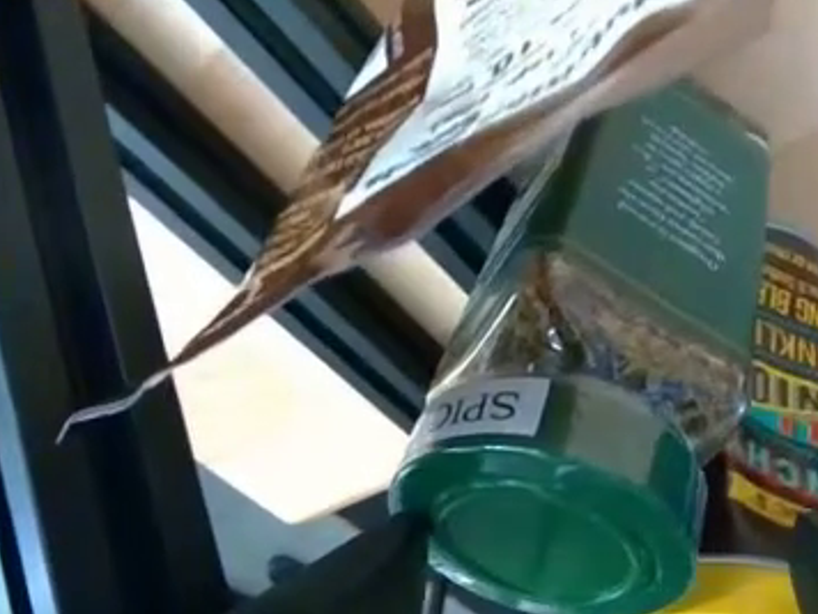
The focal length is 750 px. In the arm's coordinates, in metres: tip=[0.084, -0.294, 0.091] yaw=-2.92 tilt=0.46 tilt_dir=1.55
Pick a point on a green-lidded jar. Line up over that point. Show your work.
Green-lidded jar: at (587, 408)
Where the gripper would land: (588, 544)
Gap right in the image ≈ -0.001 m
Gap up in the image ≈ 0.022 m
Image right, in the arm's axes = (cos(yaw), sin(yaw)) = (cos(-2.92), sin(-2.92)) = (-0.976, -0.220)
Image up, in the arm's axes = (-sin(yaw), cos(yaw)) = (0.220, -0.976)
Move = gap right × image right + gap up × image up = -0.001 × (-0.976, -0.220) + 0.022 × (0.220, -0.976) = (0.006, -0.021) m
Goal = tip + move = (0.084, -0.294) + (0.006, -0.021) = (0.090, -0.315) m
Length of the move = √(0.006² + (-0.021)²) = 0.022 m
Lined up already (within 0.02 m)? 0.022 ≥ 0.02, so no
